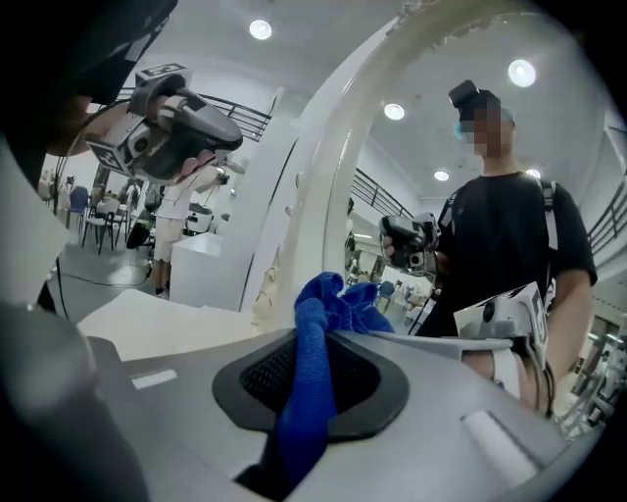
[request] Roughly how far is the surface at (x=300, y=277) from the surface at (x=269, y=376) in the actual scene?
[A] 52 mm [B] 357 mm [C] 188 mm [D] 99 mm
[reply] D
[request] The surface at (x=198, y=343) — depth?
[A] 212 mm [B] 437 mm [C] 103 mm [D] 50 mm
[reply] A
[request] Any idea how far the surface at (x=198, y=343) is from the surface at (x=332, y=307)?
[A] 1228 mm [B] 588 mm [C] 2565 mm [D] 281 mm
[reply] D
